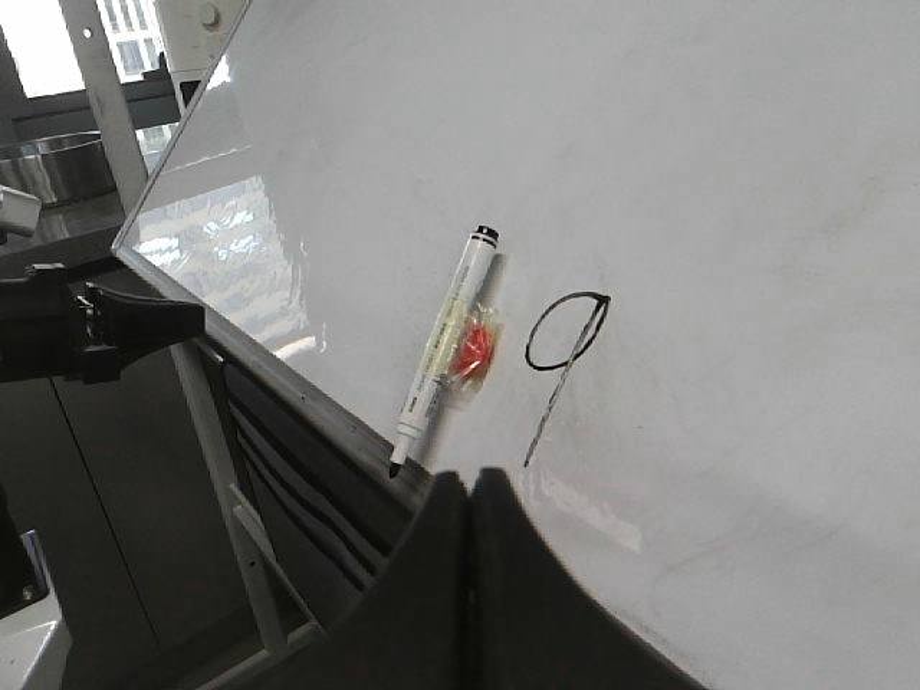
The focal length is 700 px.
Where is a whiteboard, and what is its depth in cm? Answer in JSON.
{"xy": [700, 161], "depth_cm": 31.7}
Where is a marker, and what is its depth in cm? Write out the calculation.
Location: (423, 398)
Opposite edges: (394, 476), (487, 227)
Size in pixels = √((487 − 394)² + (476 − 227)²) = 266 px
Real size ≈ 14.1 cm
Depth = focal length × real size / size in pixels = 700 × 14.1 / 266 = 37.1 cm
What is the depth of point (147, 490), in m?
1.186
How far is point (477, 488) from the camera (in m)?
0.105
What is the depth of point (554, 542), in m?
0.299
